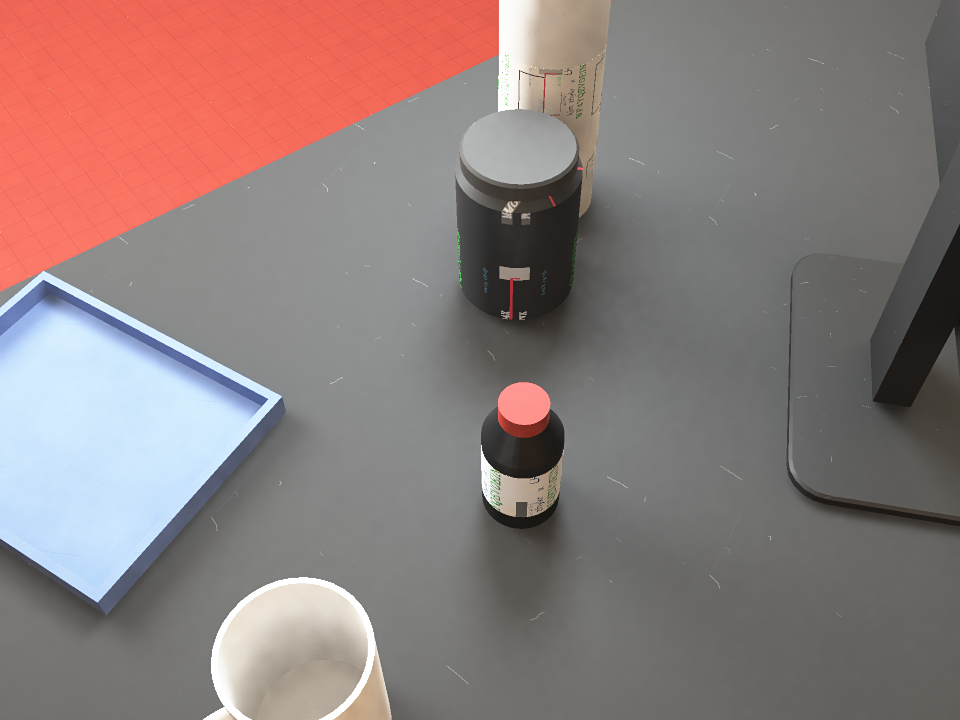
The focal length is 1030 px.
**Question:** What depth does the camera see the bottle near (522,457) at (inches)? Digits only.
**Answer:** 23.5

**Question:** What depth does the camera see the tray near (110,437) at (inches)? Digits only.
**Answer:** 27.5

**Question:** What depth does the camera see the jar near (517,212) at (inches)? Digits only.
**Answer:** 26.4

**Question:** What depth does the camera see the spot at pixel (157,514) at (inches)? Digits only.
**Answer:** 26.1

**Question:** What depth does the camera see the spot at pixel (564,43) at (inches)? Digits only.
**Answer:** 27.1

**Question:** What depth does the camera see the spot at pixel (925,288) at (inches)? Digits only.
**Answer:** 24.3

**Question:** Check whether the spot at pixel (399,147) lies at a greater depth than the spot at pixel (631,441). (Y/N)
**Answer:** Y.

